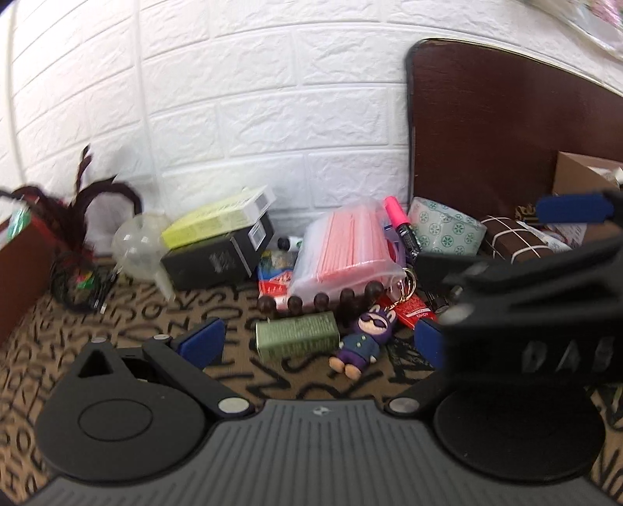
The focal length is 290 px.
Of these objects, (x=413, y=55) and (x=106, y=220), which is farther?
(x=106, y=220)

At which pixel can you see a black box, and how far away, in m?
[218,257], 0.277 m

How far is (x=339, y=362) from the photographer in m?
0.192

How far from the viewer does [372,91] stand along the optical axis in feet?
0.906

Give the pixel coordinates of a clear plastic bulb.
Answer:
(136,245)

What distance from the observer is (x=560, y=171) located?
256mm

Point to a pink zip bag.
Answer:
(345, 249)

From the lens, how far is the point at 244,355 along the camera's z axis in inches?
8.47

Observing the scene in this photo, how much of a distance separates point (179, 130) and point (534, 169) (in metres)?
0.445

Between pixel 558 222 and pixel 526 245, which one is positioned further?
pixel 526 245

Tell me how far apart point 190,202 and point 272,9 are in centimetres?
25.7

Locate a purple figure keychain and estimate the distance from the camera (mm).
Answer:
(364, 339), 202 mm

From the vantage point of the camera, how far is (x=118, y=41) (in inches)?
8.94

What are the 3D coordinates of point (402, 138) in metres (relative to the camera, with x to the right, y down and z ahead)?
(0.093, -0.128, 0.301)

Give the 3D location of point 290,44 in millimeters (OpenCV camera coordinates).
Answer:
(-31, -220, 251)

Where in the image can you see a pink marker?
(399, 226)

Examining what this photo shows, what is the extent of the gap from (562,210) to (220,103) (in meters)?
0.327

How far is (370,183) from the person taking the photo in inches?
13.06

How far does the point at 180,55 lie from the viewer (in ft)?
0.822

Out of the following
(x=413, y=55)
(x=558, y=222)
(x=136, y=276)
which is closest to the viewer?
(x=558, y=222)

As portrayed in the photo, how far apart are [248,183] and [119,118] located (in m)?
0.204

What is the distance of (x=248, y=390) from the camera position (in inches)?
7.32

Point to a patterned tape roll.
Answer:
(448, 230)
